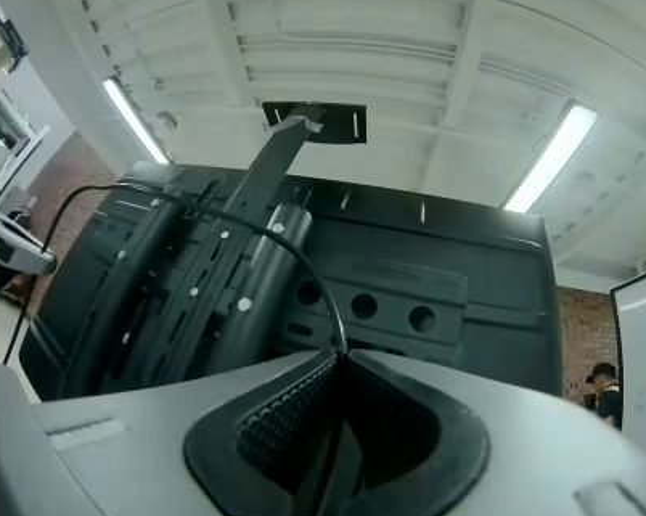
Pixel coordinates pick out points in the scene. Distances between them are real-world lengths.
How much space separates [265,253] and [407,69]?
60.67 inches

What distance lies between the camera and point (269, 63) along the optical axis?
4.466 ft

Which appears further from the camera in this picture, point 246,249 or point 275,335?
point 246,249

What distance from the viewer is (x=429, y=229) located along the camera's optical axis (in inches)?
15.98

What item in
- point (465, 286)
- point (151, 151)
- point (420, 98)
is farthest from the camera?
point (151, 151)

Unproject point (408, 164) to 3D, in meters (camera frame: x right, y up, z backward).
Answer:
(0.713, 0.772, -1.843)

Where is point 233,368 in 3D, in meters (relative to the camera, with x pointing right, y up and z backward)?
(-0.084, -0.104, -0.215)

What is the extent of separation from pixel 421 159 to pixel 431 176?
0.199 m

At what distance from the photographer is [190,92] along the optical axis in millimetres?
1713

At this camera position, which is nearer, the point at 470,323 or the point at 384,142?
the point at 470,323

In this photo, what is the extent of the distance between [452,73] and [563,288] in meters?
2.520

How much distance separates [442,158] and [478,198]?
20.75 inches

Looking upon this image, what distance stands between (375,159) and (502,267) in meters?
1.773

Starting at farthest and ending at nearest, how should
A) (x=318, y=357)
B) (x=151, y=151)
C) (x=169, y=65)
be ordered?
(x=151, y=151), (x=169, y=65), (x=318, y=357)

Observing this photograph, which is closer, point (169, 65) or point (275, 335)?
point (275, 335)

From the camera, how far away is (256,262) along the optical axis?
265 mm

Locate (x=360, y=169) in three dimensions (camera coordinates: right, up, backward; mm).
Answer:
(336, 795, -2066)

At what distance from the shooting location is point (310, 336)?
0.264 metres

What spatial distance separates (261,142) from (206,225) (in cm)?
191.4

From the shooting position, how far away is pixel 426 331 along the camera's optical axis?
0.809 feet

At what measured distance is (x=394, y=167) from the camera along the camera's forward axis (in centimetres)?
191.8

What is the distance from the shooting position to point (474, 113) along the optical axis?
4.058ft

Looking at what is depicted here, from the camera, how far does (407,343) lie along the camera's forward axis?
24.5cm
